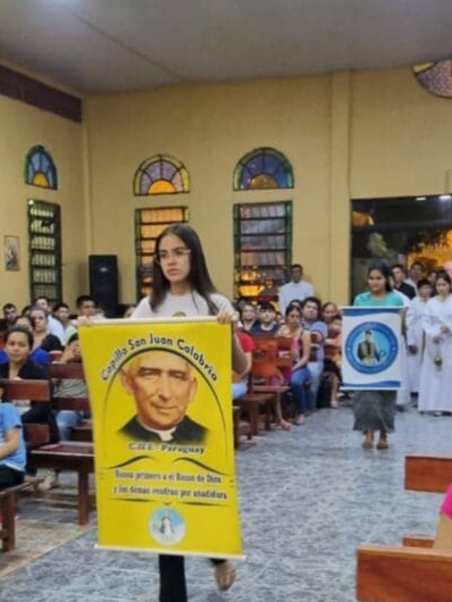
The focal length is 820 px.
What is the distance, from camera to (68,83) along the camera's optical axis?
1352 centimetres

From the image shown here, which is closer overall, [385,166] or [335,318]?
[335,318]

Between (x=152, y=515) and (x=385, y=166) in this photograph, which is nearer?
(x=152, y=515)

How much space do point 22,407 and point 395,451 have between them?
10.3ft

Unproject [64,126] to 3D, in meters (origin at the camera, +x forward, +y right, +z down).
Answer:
(13.54, -2.62, -2.78)

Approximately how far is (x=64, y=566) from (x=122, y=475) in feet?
3.93

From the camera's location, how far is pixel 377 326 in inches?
266

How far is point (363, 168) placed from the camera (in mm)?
13108

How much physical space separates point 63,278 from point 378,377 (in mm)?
7676

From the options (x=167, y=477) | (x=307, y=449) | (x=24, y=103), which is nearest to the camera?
(x=167, y=477)

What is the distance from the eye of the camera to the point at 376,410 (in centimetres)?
697

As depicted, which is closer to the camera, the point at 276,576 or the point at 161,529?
the point at 161,529

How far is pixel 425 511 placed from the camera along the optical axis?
5.00 metres

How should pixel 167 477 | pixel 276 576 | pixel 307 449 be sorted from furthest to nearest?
1. pixel 307 449
2. pixel 276 576
3. pixel 167 477

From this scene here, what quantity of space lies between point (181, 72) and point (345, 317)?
730 cm

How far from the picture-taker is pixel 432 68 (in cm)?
1280

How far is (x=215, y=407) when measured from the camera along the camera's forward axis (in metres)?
2.89

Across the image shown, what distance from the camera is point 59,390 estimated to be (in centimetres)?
556

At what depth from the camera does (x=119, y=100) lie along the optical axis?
46.1 ft

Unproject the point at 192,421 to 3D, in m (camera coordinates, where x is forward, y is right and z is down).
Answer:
(2.91, -0.12, 0.43)

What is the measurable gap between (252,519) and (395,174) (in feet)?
29.9

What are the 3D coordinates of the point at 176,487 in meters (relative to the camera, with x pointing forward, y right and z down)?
(2.95, -0.18, 0.68)

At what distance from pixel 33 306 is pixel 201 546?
7501mm
